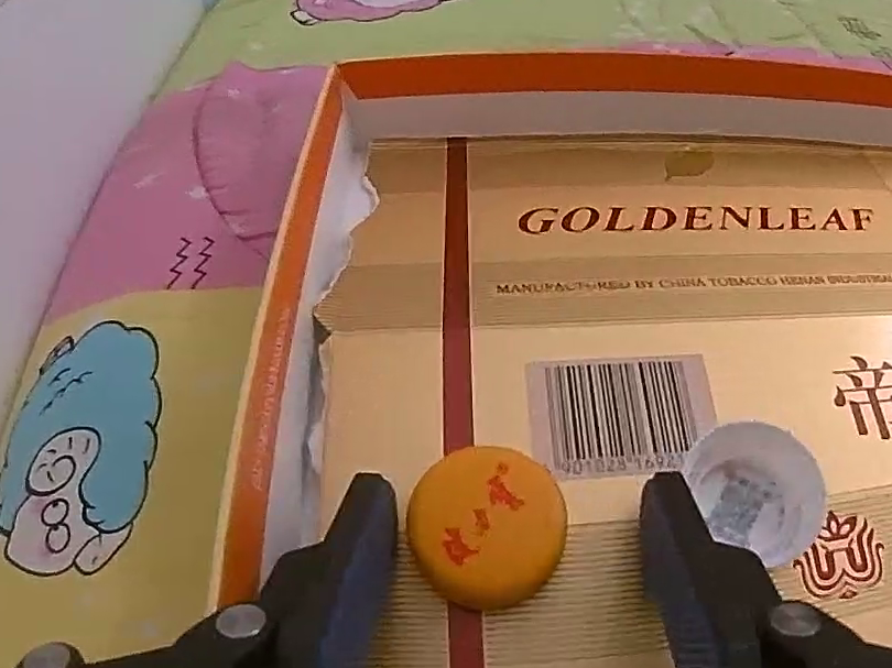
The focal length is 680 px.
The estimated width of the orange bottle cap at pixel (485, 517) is 3 centimeters.
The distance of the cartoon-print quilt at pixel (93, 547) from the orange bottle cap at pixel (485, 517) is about 9 centimeters.
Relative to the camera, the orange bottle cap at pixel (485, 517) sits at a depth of 12 centimeters.
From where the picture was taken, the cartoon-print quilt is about 12 centimeters away.
